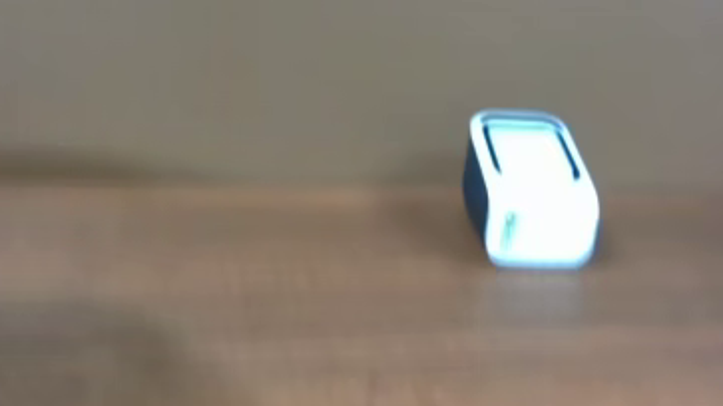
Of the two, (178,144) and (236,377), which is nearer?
(236,377)

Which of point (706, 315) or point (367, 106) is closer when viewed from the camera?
point (706, 315)

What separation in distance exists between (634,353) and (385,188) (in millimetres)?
288

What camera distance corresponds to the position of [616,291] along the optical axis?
0.506m

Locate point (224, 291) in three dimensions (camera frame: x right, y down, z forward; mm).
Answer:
(-100, 64, 460)

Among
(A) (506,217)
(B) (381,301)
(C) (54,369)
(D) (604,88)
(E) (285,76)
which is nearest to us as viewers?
(C) (54,369)

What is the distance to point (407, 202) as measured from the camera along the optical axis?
623 millimetres

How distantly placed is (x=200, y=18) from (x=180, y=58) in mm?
40

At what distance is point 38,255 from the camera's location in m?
0.483

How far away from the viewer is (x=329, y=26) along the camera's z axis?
57.9 centimetres

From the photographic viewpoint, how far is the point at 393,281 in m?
0.493

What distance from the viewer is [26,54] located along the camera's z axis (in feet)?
1.808

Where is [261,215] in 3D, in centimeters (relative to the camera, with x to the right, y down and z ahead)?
(-9.0, 1.2, 57.3)

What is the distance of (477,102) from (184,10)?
0.925 ft

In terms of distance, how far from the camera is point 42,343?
39.2cm

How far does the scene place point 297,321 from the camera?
43.7 cm

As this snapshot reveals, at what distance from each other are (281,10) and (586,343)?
14.39 inches

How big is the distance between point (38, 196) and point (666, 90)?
606 mm

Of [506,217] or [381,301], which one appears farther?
[506,217]

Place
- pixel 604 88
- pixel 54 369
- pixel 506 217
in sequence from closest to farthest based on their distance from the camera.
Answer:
pixel 54 369 < pixel 506 217 < pixel 604 88

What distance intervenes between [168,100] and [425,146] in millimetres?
249

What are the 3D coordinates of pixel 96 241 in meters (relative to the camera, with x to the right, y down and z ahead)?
(-0.215, 0.031, 0.509)

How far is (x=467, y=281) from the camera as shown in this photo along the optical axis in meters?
0.502
